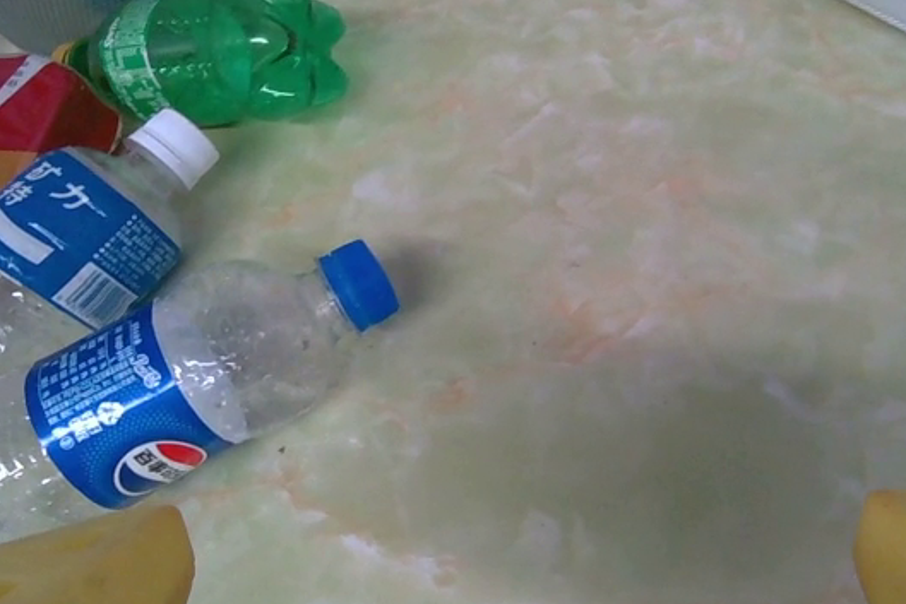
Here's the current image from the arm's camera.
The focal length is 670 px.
Q1. Operator question: is the green plastic bottle on the right of the gripper?
A1. No.

Q2. How far ahead along the tool axis is the green plastic bottle from the TCP?
A2. About 224 mm.

Q3. Vertically, in the gripper's view, how far is the green plastic bottle from the jaws' center line?
A3. Up: 39 mm.

